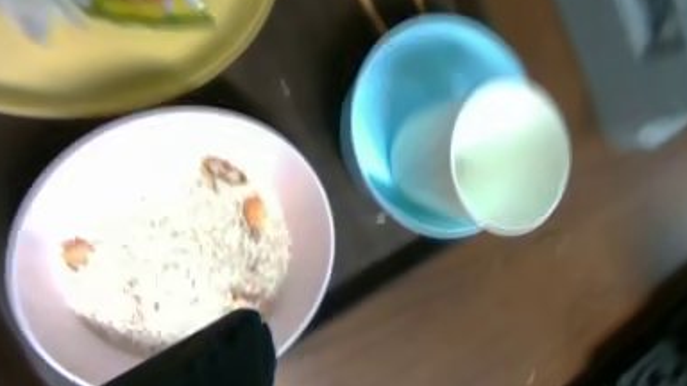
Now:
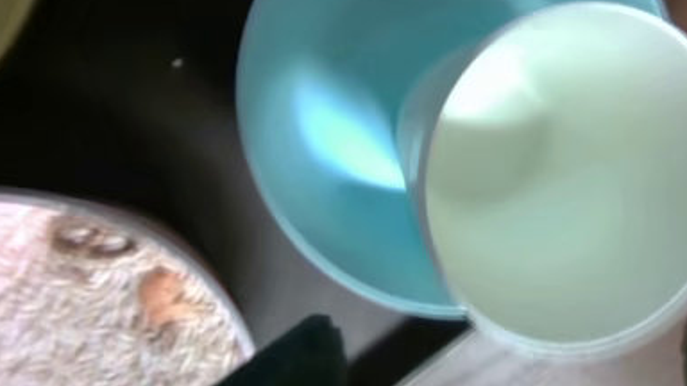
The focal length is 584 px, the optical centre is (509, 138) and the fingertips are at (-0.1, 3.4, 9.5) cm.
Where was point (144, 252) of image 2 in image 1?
[248, 186]
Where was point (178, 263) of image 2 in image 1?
[266, 197]
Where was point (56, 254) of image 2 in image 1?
[205, 177]
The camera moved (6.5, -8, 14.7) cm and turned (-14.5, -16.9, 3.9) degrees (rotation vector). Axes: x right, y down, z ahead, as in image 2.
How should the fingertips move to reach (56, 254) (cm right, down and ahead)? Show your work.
Same point in image 1: (205, 177)
Lens distortion: small
Without the rotation = (205, 177) rotated by (14.5, 16.9, -3.9) degrees = (396, 44)
Shift in x = 396 − 56 = 340 px
Pixels from centre = 396 − 509 = -113 px
Depth = (focal length × move right − pixels from centre × move ahead) ÷ shift = (584 × 6.5 − (-113) × 14.7) ÷ 340 = (3796 − (-1661.1)) ÷ 340 = 5457.1 ÷ 340 = 16.1 cm
Right of the camera ≈ -12.7 cm
Down from the camera ≈ 3.2 cm
From the fingertips = (right, down, depth) − fingertips = (-12.7, 3.2, 16.1) − (-0.1, 3.4, 9.5) = (-12.6, -0.2, 6.6) cm
Would closing now pinch that exact spot? no
